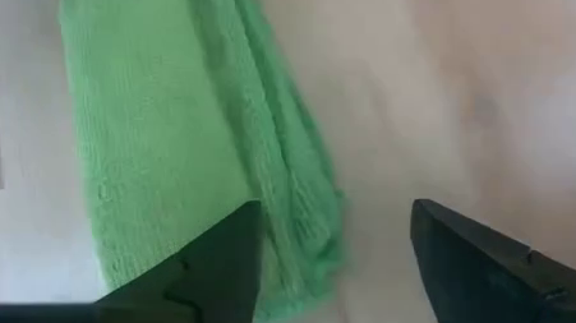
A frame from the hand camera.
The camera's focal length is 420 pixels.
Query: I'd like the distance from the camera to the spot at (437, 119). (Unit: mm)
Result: 115 mm.
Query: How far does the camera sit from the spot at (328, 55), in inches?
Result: 5.1 in.
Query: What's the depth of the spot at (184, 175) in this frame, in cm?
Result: 12.9 cm.
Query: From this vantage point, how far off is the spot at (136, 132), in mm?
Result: 133 mm.
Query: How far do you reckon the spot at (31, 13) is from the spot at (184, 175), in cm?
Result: 12.2 cm.
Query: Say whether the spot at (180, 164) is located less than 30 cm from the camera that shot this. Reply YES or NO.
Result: YES.
